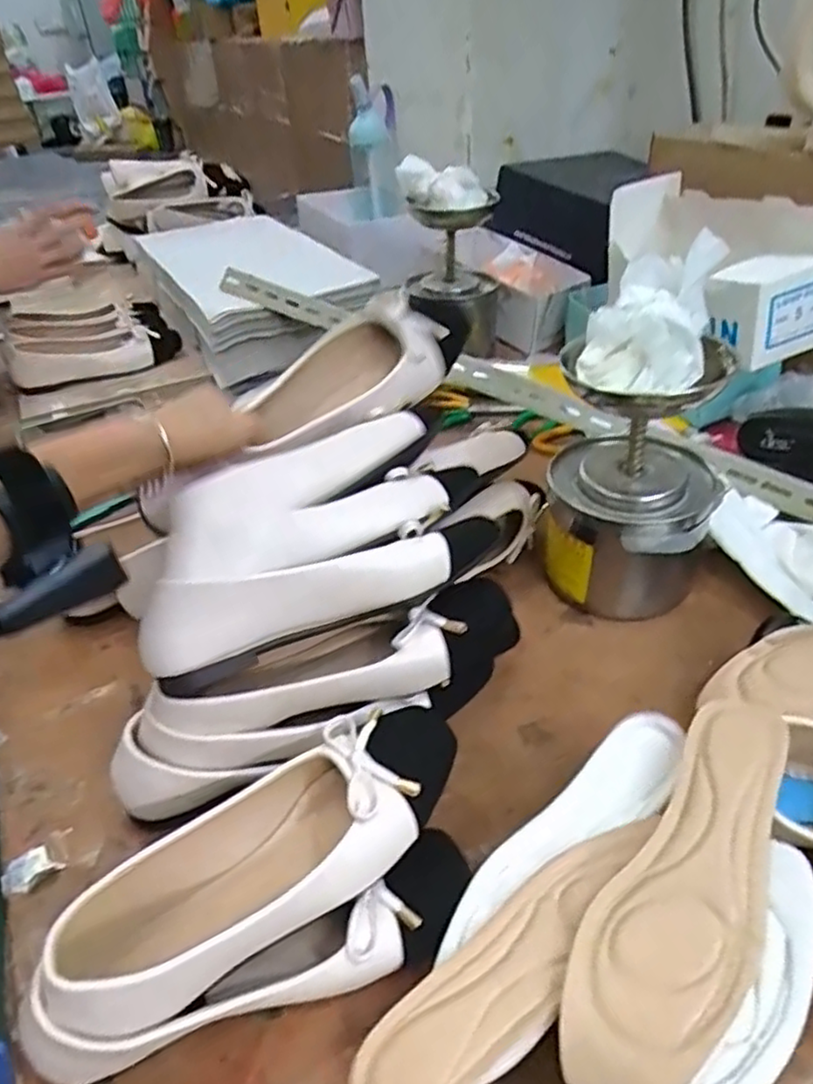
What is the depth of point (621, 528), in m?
0.54
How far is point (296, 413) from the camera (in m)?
0.48
